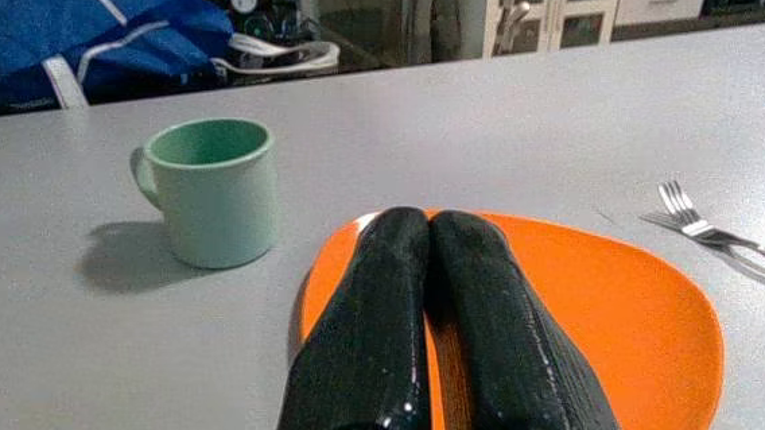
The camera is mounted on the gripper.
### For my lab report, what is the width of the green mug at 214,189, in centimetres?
approx. 7.8 centimetres

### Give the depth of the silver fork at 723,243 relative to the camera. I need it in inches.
approx. 15.7 inches

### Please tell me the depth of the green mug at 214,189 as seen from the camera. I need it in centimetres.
approx. 34.9 centimetres

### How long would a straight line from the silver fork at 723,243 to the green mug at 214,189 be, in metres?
approx. 0.363 metres

